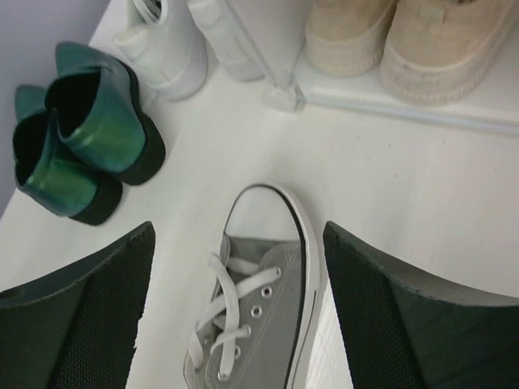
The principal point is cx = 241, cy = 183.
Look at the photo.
- Estimate where the sneaker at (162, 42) is relative to the camera in 3D, returning x, y, z in centimeters with axes x right, y down, z forward.
= (-8.6, -15.2, 36.1)
